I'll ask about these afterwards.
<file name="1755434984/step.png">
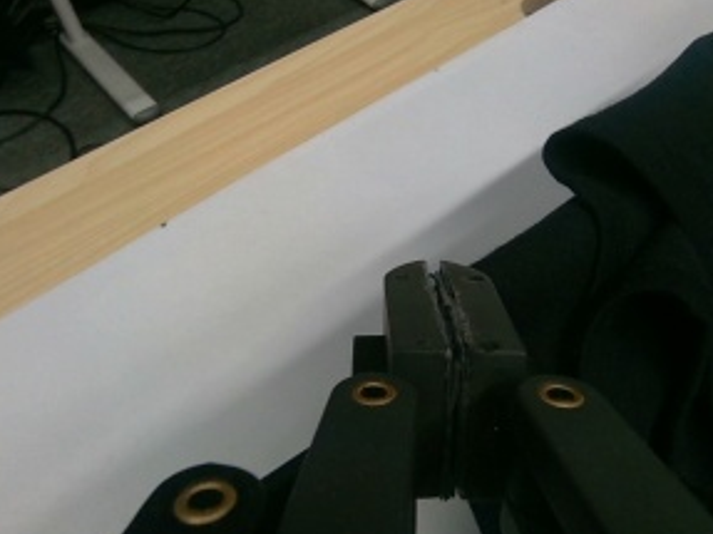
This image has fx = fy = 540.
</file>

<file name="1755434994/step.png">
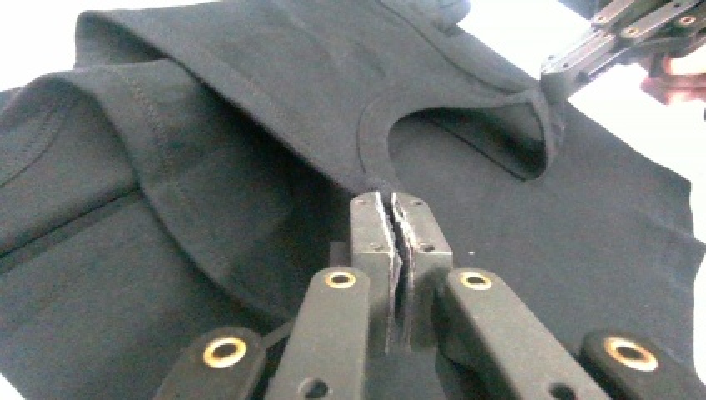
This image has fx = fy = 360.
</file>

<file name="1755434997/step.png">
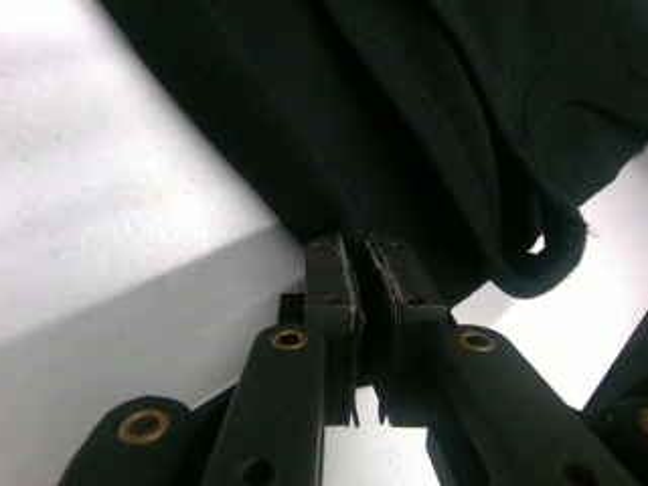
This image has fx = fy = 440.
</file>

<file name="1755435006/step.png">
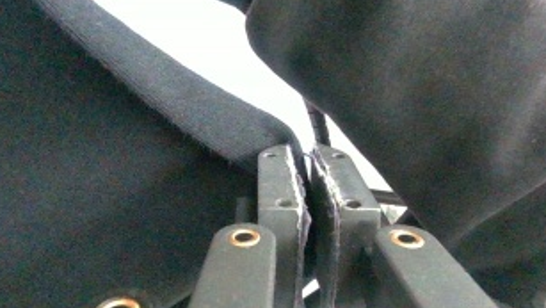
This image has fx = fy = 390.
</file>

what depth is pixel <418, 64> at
14.4 centimetres

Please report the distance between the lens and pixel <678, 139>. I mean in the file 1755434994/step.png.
35.2 centimetres

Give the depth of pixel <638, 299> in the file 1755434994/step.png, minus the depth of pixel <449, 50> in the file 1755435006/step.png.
6.8 centimetres

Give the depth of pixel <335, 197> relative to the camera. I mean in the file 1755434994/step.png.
17.3 centimetres

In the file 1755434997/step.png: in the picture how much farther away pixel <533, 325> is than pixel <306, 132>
6.6 centimetres

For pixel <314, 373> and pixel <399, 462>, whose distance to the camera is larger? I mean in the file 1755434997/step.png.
pixel <399, 462>

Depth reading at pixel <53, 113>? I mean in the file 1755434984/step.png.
134.0 centimetres

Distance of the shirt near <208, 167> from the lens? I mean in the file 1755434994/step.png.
16.6 centimetres

